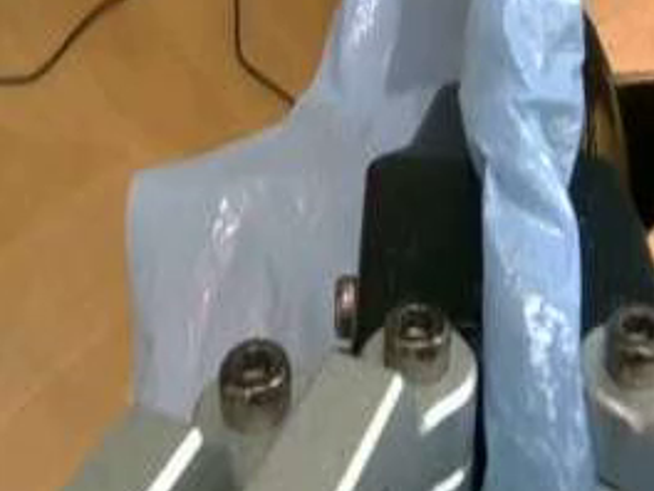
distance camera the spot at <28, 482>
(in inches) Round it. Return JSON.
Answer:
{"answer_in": 36}
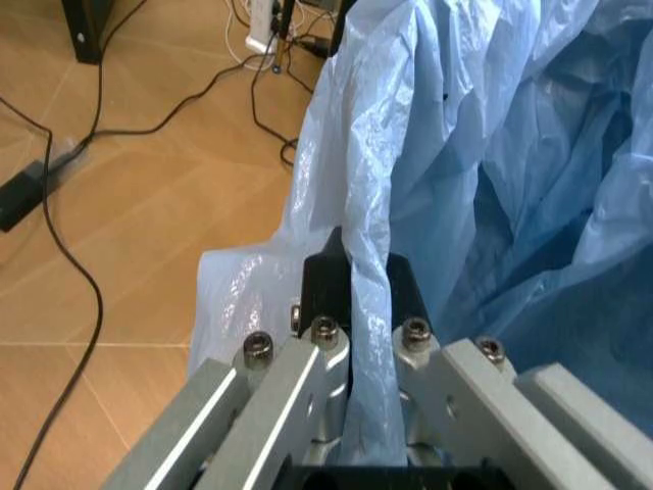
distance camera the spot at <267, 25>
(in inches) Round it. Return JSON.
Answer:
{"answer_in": 44}
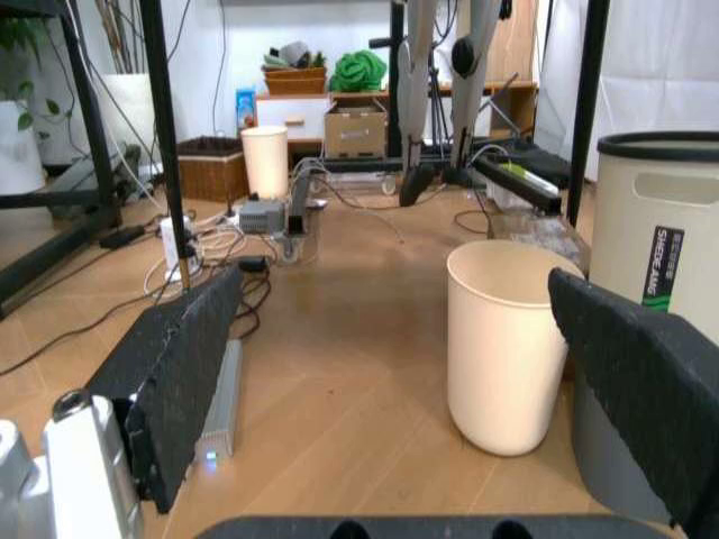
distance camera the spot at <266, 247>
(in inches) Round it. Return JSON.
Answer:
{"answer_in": 58}
